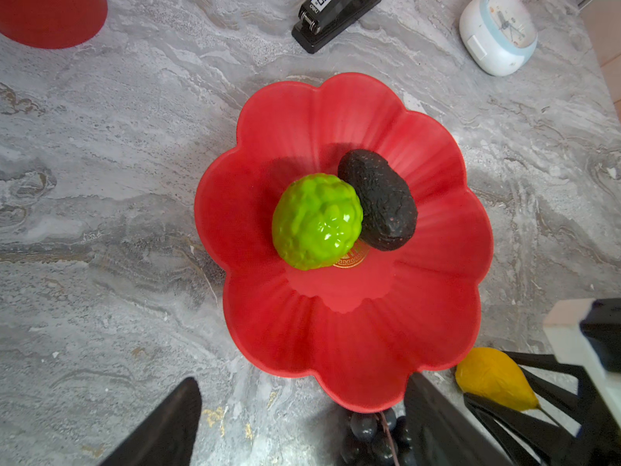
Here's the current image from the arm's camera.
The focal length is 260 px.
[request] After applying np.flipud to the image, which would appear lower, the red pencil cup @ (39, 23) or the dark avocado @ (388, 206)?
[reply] The red pencil cup
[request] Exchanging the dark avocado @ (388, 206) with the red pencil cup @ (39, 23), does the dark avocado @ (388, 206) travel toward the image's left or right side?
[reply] Left
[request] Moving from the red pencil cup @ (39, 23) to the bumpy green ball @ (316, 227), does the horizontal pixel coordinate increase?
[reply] Yes
